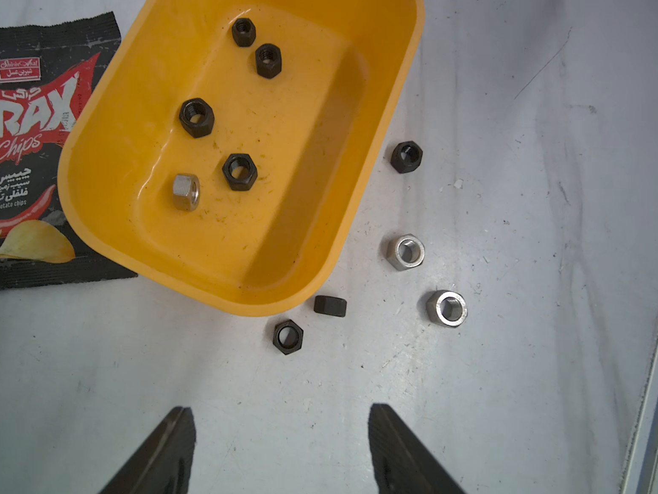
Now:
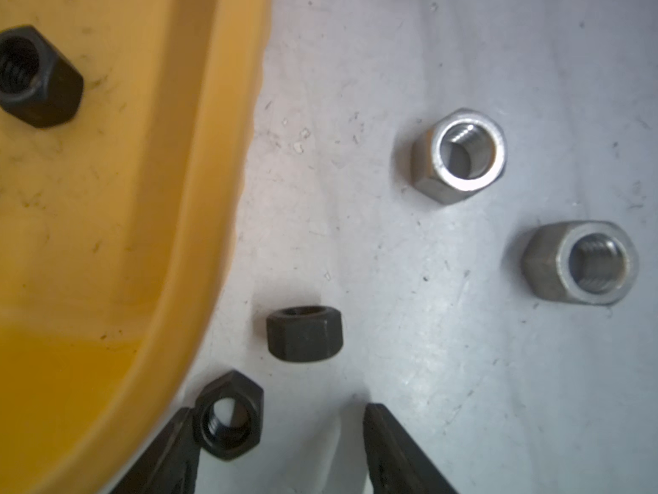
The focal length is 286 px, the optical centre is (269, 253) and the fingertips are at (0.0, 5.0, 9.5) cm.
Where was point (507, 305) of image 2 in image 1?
[417, 321]
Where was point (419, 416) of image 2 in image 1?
[370, 361]
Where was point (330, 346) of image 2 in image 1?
[341, 312]
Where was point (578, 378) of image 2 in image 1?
[442, 361]
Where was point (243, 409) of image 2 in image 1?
[295, 333]
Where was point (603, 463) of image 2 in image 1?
[447, 402]
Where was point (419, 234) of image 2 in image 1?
[385, 280]
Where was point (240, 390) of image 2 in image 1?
[297, 325]
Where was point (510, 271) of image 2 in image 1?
[420, 307]
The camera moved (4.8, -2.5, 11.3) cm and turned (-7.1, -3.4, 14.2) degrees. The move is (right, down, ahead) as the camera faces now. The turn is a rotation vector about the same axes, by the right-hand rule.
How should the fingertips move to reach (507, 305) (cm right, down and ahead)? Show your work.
In image 1: (417, 321)
Lens distortion: small
Without the rotation = (417, 321) rotated by (7.1, 3.4, -14.2) degrees = (445, 246)
Parallax in x = 445 - 507 = -62 px
Pixels from centre = 445 - 269 = 176 px
Depth = (focal length * move right - pixels from centre * move ahead) / parallax = (286 * 4.8 - 176 * 11.3) / (-62) = (1372.8 - 1988.8) / (-62) = -616 / (-62) = 9.9 cm
Right of the camera = (x - centre x) * depth / focal length = (507 - 269) * 9.9 / 286 = 8.2 cm
Down from the camera = (y - centre y) * depth / focal length = (305 - 253) * 9.9 / 286 = 1.8 cm
Offset = (right, down, depth) - fingertips = (8.2, 1.8, 9.9) - (0.0, 5.0, 9.5) = (8.2, -3.2, 0.4) cm
Between the fingers? no
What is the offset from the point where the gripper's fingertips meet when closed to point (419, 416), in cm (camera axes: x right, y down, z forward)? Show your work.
In image 1: (370, 361)
Lens distortion: small
Without the rotation = (370, 361) rotated by (7.1, 3.4, -14.2) degrees = (405, 295)
Parallax in y = 295 - 416 = -121 px
Pixels from centre = 295 - 253 = 42 px
Depth = (focal length * move down - pixels from centre * move ahead) / parallax = (286 * (-2.5) - 42 * 11.3) / (-121) = (-715 - 474.6) / (-121) = -1189.6 / (-121) = 9.8 cm
Right of the camera ≈ 5.2 cm
Down from the camera ≈ 5.3 cm
Offset = (right, down, depth) - fingertips = (5.2, 5.3, 9.8) - (0.0, 5.0, 9.5) = (5.2, 0.3, 0.3) cm
Between the fingers? no
